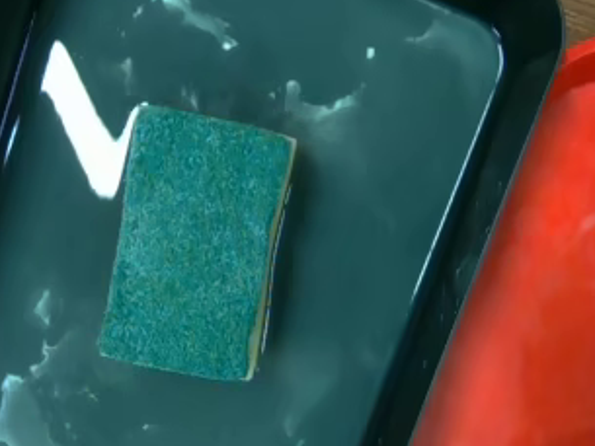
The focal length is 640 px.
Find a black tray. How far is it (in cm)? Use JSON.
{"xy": [387, 53], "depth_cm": 24.2}
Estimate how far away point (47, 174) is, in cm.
23.7
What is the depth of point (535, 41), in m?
0.223
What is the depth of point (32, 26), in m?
0.228
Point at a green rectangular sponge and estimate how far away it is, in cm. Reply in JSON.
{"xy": [207, 168], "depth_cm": 21.5}
